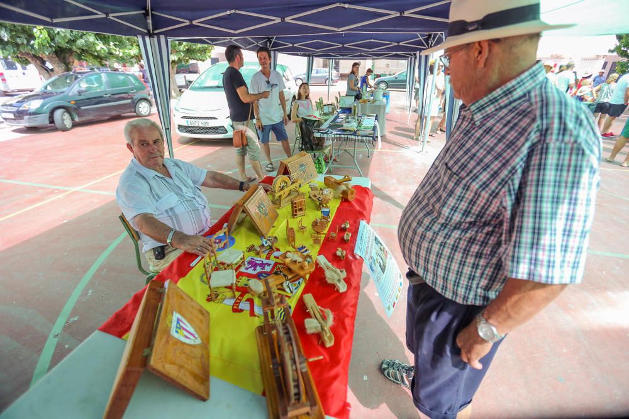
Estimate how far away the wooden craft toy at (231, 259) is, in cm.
160.1
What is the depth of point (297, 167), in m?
2.623
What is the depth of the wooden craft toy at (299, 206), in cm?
213.1
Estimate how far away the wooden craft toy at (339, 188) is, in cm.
241.2
